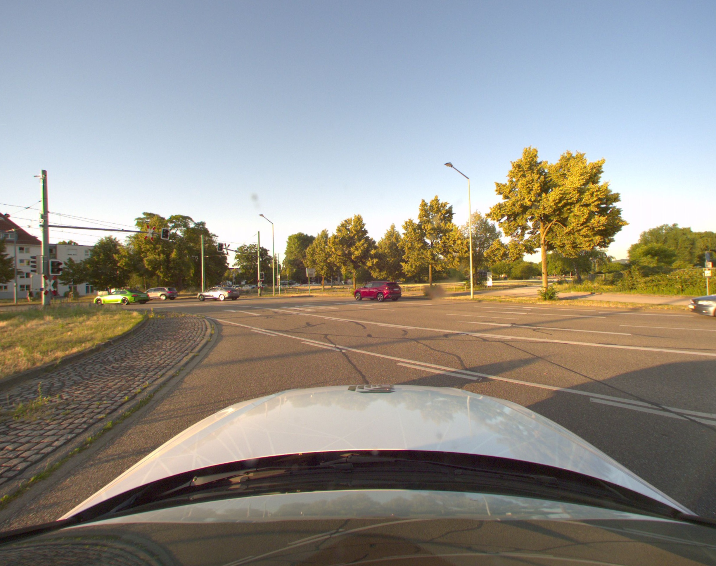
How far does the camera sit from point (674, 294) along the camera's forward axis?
706 inches

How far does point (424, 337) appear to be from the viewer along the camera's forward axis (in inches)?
303

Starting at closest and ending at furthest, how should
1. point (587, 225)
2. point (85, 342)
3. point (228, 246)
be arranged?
point (85, 342) → point (587, 225) → point (228, 246)

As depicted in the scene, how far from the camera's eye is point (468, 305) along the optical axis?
17.8m

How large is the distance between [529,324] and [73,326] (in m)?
15.5

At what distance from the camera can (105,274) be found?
4689 cm

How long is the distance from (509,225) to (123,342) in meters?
21.1

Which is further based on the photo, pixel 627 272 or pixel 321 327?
pixel 627 272

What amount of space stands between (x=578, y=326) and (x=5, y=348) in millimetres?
14895

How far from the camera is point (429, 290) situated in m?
26.7

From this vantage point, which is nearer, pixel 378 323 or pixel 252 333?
pixel 252 333

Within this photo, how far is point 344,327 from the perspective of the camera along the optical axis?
9.58 meters

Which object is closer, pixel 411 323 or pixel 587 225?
pixel 411 323

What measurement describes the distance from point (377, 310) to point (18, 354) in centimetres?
1219

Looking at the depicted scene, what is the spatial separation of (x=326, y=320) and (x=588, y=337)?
8.31 metres

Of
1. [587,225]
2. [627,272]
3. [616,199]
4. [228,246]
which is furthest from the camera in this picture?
[228,246]

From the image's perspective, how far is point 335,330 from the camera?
902cm

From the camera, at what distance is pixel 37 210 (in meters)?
19.7

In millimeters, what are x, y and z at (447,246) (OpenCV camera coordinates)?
(8409, -3416, 26155)

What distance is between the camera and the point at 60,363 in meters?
5.08

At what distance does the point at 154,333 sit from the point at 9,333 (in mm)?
3902

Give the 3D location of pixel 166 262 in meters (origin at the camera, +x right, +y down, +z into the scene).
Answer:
(-28.73, -3.08, 43.58)

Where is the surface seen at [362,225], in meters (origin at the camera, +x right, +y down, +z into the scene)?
(0.55, -6.76, 33.53)
